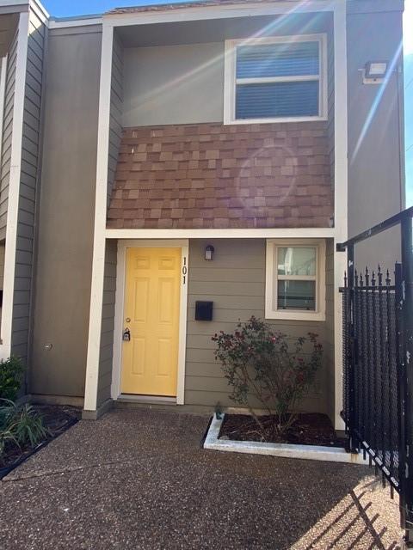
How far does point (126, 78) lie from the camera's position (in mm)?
5039

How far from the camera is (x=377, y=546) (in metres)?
2.25

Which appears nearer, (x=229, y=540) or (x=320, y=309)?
(x=229, y=540)

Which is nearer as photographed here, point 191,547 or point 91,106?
point 191,547

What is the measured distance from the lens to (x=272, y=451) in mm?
3434

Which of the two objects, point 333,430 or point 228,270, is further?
point 228,270

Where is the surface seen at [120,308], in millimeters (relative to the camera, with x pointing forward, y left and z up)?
(4812, 1220, -484)

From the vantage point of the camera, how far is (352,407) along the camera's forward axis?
3.28m

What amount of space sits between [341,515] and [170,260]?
340 cm

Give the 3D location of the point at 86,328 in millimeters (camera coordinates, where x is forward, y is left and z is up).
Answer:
(4844, 1722, -772)

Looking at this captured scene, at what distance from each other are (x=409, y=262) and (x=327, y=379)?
8.39ft

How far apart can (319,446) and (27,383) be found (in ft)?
13.0

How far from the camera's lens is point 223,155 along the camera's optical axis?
454 cm

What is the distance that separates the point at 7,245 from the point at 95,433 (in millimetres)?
2726

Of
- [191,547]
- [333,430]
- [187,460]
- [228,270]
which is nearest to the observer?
[191,547]

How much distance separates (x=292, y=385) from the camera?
391 cm

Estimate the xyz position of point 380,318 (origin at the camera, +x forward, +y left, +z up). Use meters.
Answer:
(2.57, -1.32, -0.33)

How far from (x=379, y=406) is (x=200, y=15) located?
16.9 ft

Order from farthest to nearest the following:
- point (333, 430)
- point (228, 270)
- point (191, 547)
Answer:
point (228, 270) > point (333, 430) > point (191, 547)

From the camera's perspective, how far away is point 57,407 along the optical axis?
4668mm

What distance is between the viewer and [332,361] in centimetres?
398

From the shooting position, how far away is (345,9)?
419 cm

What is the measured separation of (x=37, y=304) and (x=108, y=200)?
74.7 inches
